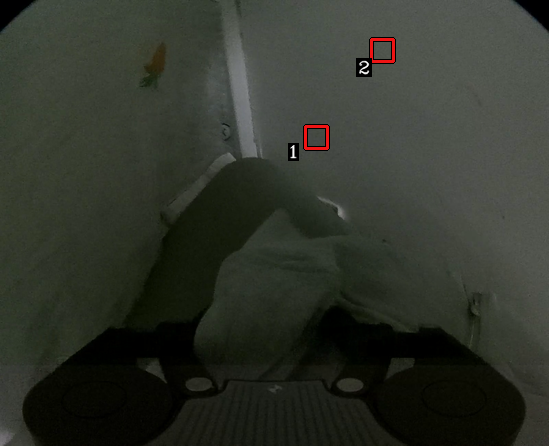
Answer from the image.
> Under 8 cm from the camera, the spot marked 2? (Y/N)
N
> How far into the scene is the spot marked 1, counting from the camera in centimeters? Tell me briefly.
Roughly 23.0 cm from the viewpoint.
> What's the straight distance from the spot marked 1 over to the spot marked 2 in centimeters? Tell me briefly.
roughly 11.1 cm
